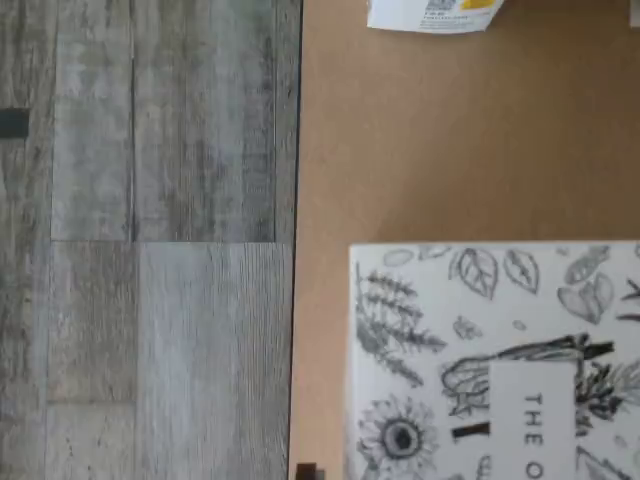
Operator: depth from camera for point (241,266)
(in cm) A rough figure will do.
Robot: 37 centimetres
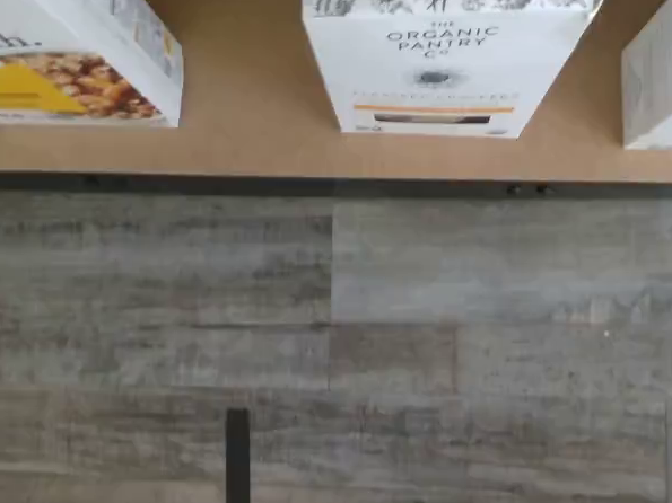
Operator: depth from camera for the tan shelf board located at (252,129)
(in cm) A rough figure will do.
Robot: 47 centimetres
